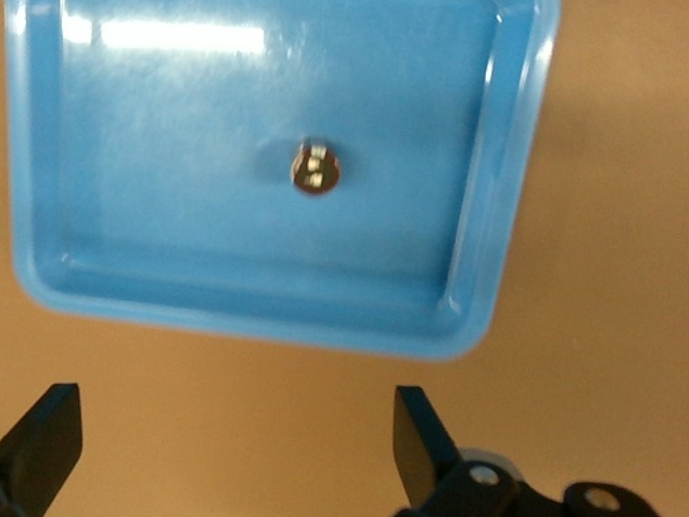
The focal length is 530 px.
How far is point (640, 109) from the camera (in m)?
0.343
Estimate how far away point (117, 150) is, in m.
0.373
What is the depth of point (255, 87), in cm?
35.5
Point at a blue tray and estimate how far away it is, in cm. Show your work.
Pixel: (181, 50)
Endpoints: (10, 107), (525, 157)
Apparent size = √((525 − 10)² + (157 − 107)²) = 517 px
Physical size ≈ 33.2 cm
Depth = focal length × physical size ÷ apparent size = 530 × 33.2 ÷ 517 = 34.0 cm
